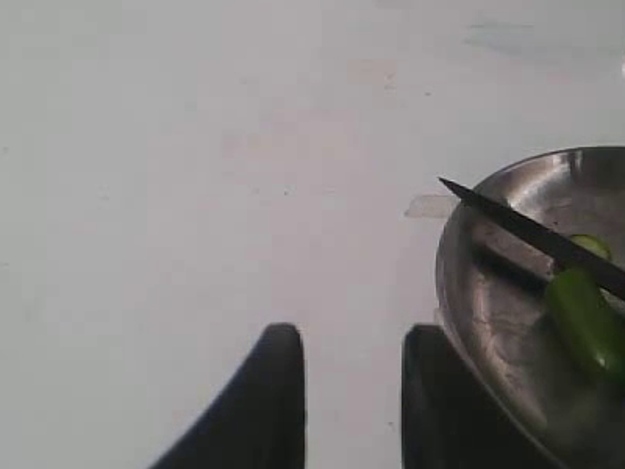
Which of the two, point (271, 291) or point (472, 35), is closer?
point (271, 291)

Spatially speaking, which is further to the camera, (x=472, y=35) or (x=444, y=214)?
(x=472, y=35)

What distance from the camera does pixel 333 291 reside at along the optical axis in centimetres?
36.5

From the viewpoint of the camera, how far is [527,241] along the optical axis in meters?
0.388

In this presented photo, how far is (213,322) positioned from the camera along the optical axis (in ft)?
1.153

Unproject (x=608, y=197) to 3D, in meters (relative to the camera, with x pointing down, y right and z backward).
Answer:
(-0.021, 0.167, -0.428)

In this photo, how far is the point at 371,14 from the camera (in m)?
0.647

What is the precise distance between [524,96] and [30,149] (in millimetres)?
328

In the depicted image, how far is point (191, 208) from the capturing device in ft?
1.370

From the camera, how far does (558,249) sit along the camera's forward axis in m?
0.378

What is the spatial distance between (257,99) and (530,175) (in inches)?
7.54

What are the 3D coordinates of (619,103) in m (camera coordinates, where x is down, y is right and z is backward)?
(-0.092, 0.217, -0.532)

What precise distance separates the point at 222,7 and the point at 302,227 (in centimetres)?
31.8

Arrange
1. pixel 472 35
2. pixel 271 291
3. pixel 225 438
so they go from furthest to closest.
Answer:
pixel 472 35, pixel 271 291, pixel 225 438

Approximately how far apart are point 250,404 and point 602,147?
398 millimetres

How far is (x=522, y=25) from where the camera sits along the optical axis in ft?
2.106

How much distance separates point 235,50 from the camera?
579 mm

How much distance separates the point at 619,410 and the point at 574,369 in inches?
0.96

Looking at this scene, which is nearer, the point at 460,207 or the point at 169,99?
the point at 460,207

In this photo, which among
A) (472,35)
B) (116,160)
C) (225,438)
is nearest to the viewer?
(225,438)

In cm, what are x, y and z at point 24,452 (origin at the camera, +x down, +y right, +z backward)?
(8.1, -10.7, -30.2)

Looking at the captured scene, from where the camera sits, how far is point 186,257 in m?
0.386

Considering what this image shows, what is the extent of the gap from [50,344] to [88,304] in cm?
2.6
